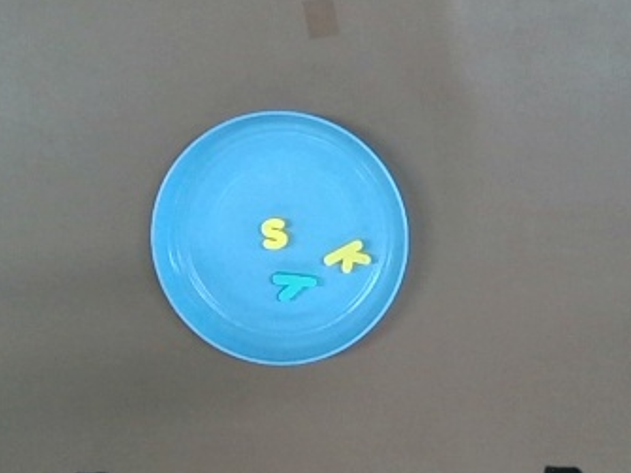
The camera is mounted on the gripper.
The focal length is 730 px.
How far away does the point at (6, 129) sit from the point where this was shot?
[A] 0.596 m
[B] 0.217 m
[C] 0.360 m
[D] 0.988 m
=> A
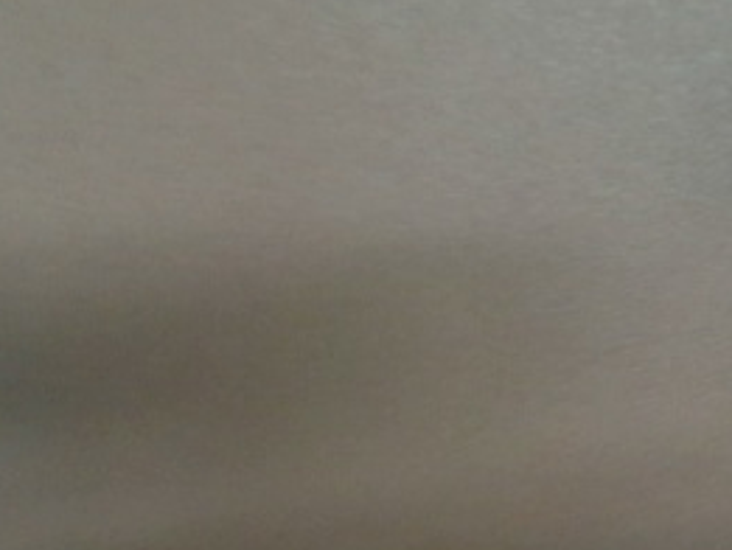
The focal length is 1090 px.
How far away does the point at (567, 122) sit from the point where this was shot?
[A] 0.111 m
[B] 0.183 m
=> B
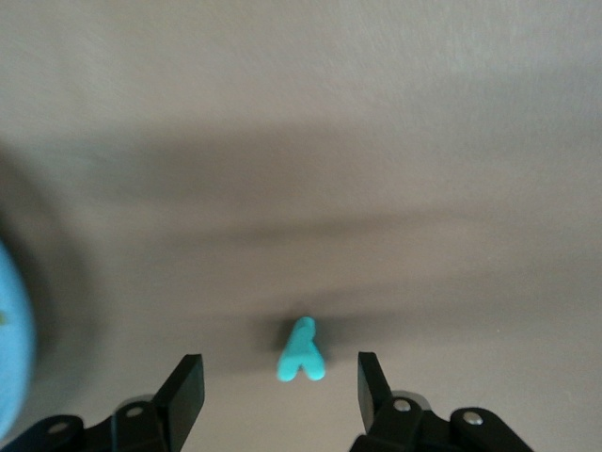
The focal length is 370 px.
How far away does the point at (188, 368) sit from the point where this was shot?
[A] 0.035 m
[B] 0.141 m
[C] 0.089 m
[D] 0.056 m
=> B
